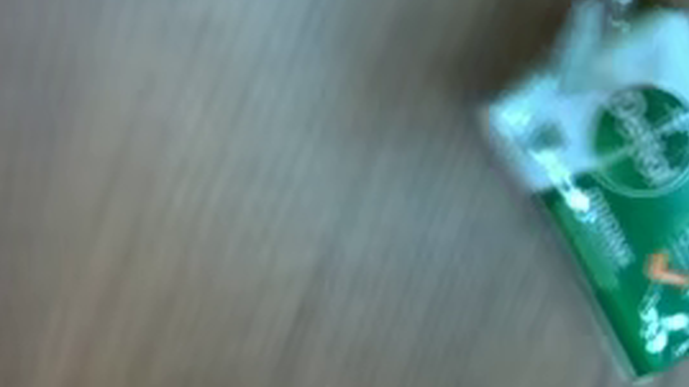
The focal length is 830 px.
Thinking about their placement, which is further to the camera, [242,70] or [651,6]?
[242,70]

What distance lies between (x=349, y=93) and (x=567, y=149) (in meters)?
0.065

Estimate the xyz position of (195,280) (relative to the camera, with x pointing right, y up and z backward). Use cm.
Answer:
(-4.3, -2.6, -25.7)

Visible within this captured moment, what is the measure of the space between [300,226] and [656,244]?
10.2 cm

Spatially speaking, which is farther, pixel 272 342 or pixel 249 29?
pixel 272 342

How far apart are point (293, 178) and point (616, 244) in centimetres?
9.3

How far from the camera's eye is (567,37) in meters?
0.201

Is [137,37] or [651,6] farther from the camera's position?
[137,37]

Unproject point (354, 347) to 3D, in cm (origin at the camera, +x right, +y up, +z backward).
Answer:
(0.4, -4.7, -25.6)

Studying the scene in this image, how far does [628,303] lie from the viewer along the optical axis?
0.210 meters

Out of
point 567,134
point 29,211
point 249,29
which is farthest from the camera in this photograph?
point 29,211

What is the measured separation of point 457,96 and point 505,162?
24 mm

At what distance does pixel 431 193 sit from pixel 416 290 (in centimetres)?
3.1

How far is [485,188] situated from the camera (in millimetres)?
237

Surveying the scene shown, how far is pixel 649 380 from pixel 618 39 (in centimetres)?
11.3

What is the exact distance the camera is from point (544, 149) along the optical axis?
204 mm

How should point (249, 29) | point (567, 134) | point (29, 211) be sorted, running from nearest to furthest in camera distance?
point (567, 134), point (249, 29), point (29, 211)

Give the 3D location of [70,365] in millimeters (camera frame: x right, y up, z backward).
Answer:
(-82, -53, -270)

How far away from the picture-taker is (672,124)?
7.68 inches

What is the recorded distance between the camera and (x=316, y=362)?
0.852 feet

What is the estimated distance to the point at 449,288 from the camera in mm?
247

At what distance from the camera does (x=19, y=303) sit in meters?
0.267

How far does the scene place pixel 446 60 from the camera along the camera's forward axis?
22.9 cm
